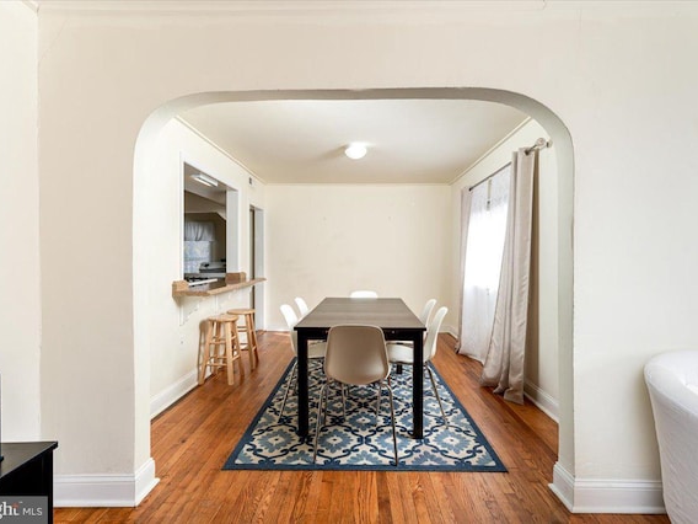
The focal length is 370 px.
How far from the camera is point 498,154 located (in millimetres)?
4014

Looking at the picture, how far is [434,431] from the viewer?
8.55ft

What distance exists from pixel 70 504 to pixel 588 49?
3389 mm

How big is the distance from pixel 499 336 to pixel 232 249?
3.33 metres

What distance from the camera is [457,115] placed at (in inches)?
123

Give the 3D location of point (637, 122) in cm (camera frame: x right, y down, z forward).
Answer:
(141, -68, 178)

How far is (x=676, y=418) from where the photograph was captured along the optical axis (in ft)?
4.77

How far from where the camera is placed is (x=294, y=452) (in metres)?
2.34

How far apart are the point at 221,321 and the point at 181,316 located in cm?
38

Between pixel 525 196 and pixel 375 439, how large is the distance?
7.65ft

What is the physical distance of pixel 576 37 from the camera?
1782 mm

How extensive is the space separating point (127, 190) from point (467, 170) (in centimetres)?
436

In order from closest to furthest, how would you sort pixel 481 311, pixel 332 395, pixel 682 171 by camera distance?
pixel 682 171, pixel 332 395, pixel 481 311

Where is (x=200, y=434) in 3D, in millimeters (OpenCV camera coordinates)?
(-1032, 1206, 2602)

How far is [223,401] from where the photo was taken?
10.5ft

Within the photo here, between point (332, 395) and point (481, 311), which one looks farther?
point (481, 311)

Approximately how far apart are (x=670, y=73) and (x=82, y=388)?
10.8 feet

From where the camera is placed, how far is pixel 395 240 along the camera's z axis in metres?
6.08

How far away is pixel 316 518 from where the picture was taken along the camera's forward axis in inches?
68.3

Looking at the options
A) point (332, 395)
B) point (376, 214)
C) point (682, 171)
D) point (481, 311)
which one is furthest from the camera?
point (376, 214)

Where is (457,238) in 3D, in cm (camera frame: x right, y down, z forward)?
(169, -37, 568)

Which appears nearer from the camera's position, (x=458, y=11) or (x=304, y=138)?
(x=458, y=11)

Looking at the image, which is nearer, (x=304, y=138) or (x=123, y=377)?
(x=123, y=377)
